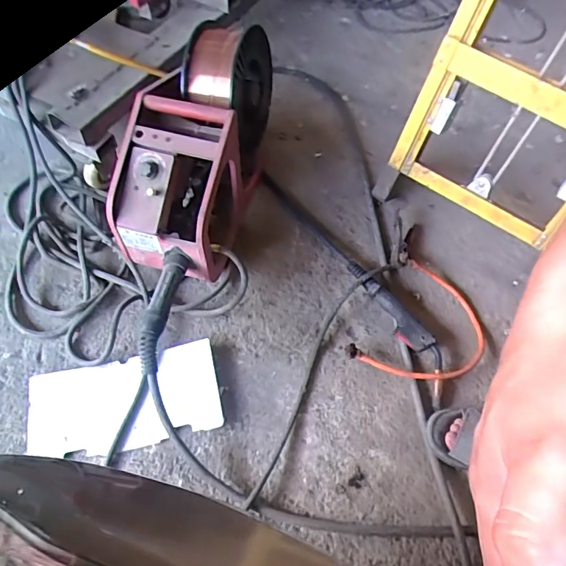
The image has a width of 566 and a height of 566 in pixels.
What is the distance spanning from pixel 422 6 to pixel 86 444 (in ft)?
5.802

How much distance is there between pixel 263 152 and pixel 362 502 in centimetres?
81.0

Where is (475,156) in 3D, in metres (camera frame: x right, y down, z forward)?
(0.536, -0.352, 1.267)

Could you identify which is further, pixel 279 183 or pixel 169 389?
pixel 279 183

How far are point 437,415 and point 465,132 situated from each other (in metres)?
0.840

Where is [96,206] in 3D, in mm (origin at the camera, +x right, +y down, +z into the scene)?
(-449, -185, 1100)

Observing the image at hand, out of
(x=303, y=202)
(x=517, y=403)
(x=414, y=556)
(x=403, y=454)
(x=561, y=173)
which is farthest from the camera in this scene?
(x=561, y=173)

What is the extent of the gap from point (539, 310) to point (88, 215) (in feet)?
3.437

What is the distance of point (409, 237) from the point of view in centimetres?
107.4

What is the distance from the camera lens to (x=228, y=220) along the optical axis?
1068 mm

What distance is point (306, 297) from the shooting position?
1.005m

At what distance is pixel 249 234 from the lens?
1069 millimetres

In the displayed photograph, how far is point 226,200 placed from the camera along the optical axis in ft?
3.467

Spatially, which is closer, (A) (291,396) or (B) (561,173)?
(A) (291,396)

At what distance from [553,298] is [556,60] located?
832mm

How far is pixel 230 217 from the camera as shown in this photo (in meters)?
1.065

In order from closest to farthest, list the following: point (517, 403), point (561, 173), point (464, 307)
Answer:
point (517, 403) < point (464, 307) < point (561, 173)

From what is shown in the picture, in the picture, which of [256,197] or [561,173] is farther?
[561,173]

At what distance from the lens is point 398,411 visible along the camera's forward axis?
2.887 feet

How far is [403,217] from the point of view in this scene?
1.094 metres

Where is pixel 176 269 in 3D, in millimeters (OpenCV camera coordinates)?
(-197, -25, 841)

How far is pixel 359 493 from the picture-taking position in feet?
2.636

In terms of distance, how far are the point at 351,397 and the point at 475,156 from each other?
31.32 inches
